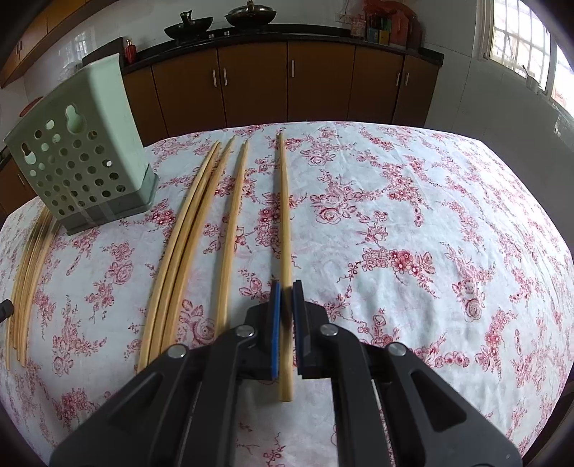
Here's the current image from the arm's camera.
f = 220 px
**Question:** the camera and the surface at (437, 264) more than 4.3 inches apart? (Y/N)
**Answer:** Y

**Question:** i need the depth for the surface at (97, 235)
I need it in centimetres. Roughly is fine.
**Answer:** Maybe 16 centimetres.

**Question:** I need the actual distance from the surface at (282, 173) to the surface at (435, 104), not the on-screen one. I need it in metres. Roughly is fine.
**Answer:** Roughly 1.81 metres.

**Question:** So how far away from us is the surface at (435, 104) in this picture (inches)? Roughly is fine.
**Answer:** I'd say 47 inches.

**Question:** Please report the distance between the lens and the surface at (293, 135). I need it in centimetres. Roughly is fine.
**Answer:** Maybe 26 centimetres.

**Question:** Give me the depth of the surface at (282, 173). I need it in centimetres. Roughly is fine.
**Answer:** Somewhere near 20 centimetres.

